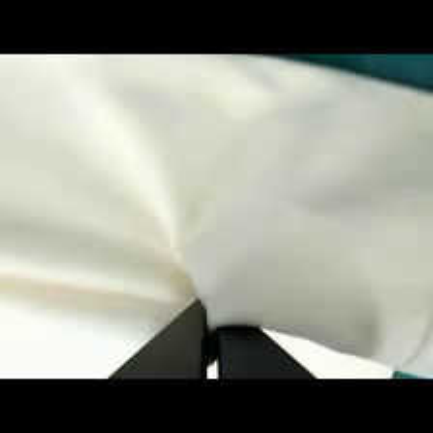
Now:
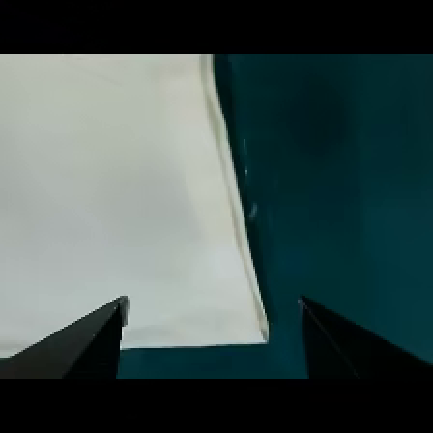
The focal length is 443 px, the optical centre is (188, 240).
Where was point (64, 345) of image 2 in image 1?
on the gripper
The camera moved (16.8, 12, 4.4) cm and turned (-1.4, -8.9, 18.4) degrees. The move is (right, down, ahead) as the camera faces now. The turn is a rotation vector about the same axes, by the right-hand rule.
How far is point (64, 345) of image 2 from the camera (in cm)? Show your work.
Same point in image 1: it moves with the camera, so can't triangulate
Depth by eye: about 12.2 cm
